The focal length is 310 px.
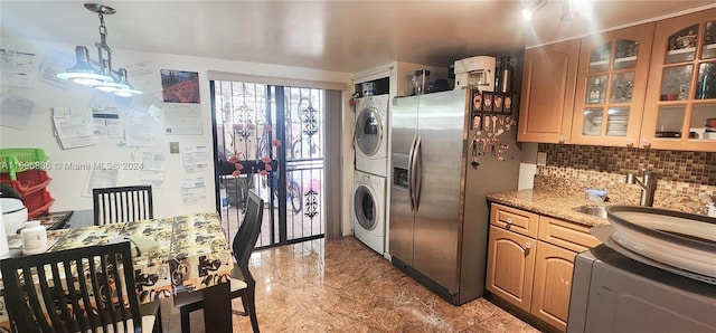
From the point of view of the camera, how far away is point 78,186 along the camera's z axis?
254cm

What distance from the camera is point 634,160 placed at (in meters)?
2.06

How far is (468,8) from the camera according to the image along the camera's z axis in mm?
1639

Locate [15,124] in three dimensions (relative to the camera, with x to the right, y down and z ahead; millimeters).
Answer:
(-2594, -317, 2326)

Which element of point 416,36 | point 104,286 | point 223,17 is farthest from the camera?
point 416,36

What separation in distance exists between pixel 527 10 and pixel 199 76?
2.70 m

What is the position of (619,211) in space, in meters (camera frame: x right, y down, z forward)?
(1.02, 0.18, 1.20)

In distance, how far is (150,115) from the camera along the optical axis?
2732mm

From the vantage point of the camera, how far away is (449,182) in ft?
7.68

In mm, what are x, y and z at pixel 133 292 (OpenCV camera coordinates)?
(-951, 534, 1304)

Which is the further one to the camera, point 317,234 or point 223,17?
point 317,234

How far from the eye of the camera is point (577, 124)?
2.09 meters

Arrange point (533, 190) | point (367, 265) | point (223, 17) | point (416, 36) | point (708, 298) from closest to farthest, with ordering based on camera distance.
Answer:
point (708, 298)
point (223, 17)
point (416, 36)
point (533, 190)
point (367, 265)

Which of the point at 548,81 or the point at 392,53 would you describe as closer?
the point at 548,81

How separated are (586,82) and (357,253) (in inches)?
100

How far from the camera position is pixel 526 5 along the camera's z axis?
152 cm

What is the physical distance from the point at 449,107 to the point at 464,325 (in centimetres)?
157

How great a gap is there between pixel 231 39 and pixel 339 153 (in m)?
1.71

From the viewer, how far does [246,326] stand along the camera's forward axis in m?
2.16

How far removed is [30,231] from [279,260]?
200 centimetres

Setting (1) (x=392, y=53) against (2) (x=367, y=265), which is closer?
(1) (x=392, y=53)

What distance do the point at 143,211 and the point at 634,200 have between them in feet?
11.8

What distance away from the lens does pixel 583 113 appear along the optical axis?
2.07 meters
